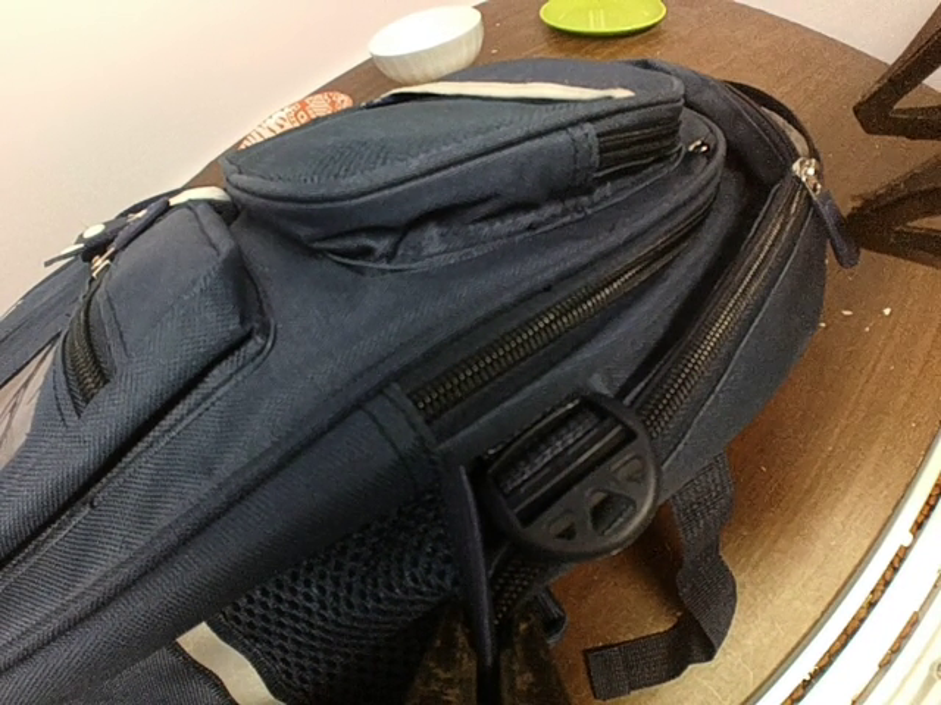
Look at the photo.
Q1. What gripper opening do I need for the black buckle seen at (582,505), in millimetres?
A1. 32 millimetres

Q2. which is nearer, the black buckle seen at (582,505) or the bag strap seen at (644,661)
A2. the black buckle

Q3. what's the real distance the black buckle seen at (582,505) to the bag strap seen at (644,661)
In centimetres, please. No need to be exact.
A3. 16 centimetres

